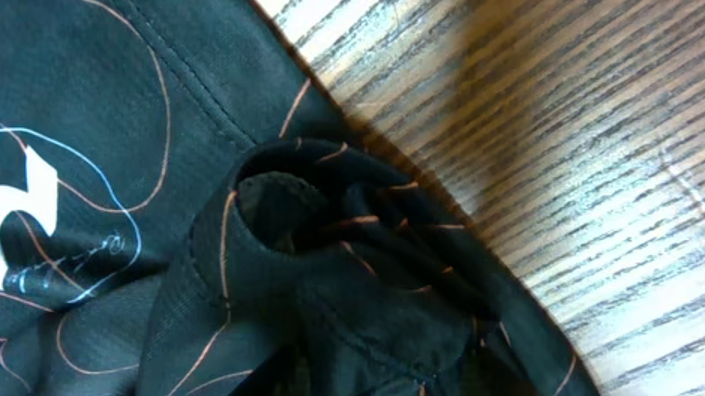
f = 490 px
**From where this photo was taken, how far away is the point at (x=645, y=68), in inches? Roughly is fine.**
Close to 3 inches.

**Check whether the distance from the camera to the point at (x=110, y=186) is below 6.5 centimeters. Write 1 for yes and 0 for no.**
0

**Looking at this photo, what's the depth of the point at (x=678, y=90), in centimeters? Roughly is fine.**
Estimated at 8 centimeters.

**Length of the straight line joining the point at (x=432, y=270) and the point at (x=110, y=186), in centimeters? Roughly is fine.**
Somewhere around 7 centimeters.

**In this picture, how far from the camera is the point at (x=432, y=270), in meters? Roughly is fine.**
It's 0.09 meters away.

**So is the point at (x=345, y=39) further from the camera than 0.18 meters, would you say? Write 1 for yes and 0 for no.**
0

